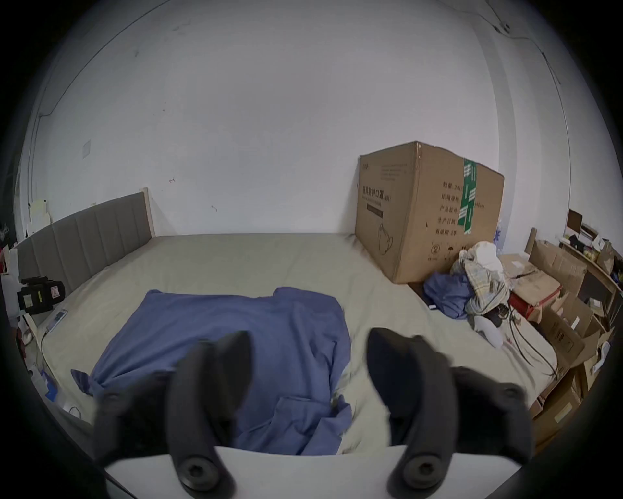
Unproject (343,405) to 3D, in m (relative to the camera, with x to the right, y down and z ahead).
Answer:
(0.050, 0.246, 0.221)

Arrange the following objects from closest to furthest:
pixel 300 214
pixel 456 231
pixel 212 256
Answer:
pixel 456 231 < pixel 212 256 < pixel 300 214

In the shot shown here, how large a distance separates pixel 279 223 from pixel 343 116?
0.788m

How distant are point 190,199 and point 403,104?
1.548 meters

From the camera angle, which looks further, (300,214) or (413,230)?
(300,214)

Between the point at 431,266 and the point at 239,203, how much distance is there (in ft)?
3.580

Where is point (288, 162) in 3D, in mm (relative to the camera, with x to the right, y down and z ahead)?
(-135, -519, 1013)

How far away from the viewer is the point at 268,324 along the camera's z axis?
0.434 m

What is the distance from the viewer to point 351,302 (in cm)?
53.0

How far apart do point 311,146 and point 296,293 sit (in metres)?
0.867

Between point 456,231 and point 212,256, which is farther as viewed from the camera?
point 212,256

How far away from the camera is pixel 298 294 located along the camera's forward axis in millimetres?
523

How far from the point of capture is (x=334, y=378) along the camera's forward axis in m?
0.291

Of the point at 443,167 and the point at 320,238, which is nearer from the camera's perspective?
the point at 443,167

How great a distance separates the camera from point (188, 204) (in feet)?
3.471

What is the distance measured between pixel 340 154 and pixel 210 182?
83.6cm

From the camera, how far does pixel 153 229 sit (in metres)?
1.081

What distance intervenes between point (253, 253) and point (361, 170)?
30.34 inches

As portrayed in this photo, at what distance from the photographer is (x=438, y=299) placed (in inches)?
19.53

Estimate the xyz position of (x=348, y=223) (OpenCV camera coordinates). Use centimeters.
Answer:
(23.9, -17.7, 118.1)

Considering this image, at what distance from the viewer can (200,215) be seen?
1093 mm

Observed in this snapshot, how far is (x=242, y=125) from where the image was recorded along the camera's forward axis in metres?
0.899

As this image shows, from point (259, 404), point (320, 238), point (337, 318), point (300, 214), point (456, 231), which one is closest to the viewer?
point (259, 404)
